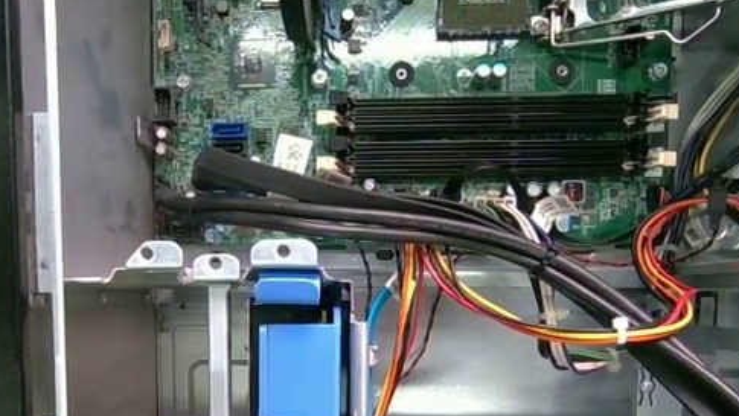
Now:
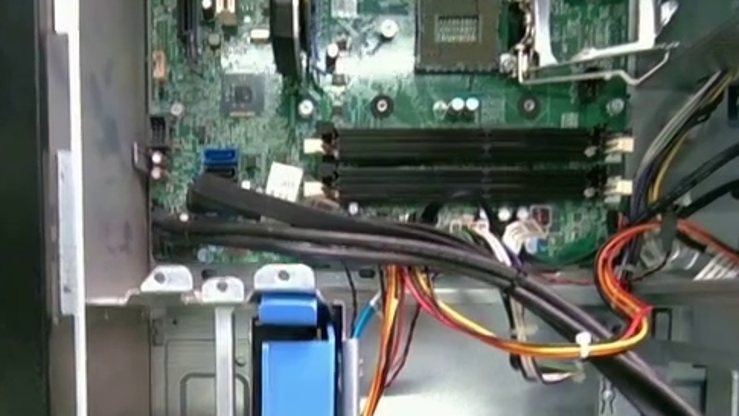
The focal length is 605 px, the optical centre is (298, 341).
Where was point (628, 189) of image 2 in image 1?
[672, 161]
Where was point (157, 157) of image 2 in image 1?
[162, 132]
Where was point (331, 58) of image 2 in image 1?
[346, 23]
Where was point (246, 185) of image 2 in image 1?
[254, 159]
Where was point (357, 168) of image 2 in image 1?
[374, 141]
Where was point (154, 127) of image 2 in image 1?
[159, 100]
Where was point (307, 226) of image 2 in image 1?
[316, 201]
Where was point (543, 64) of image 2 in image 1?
[578, 25]
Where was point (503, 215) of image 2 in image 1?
[532, 191]
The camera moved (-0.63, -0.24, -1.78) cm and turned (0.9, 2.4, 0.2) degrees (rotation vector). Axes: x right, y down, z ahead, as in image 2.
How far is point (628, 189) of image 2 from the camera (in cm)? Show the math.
Same point in image 1: (672, 161)
Lens distortion: small
Without the rotation = (672, 161) rotated by (-0.9, -2.4, -0.2) degrees = (636, 174)
Parallax in y = 174 − 189 = -15 px
Pixels from centre = 174 − 341 = -167 px
Depth = (focal length × move down − pixels from centre × move ahead) / parallax = (605 × (-0.24) − (-167) × (-1.78)) / (-15) = (-145.2 − 297.26) / (-15) = -442.46 / (-15) = 29.5 cm
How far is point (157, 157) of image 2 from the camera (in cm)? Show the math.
Same point in image 1: (162, 132)
Lens distortion: small
Without the rotation = (162, 132) rotated by (-0.9, -2.4, -0.2) degrees = (135, 141)
Parallax in x = 135 − 157 = -22 px
Pixels from centre = 135 − 298 = -163 px
Depth = (focal length × move right − pixels from centre × move ahead) / parallax = (605 × (-0.63) − (-163) × (-1.78)) / (-22) = (-381.15 − 290.14) / (-22) = -671.29 / (-22) = 30.5 cm
